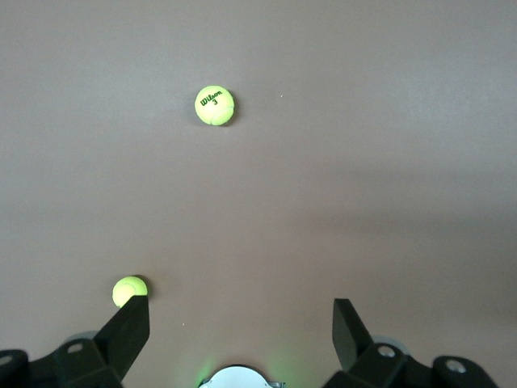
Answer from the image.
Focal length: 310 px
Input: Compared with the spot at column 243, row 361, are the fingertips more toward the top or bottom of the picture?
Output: Top.
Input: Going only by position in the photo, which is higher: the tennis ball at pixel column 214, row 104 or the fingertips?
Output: The tennis ball at pixel column 214, row 104.
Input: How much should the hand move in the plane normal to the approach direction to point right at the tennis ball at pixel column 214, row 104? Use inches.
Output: Left: 2.7 in, up: 7.4 in.
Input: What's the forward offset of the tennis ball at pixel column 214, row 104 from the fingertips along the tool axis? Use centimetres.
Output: 38.7 cm.
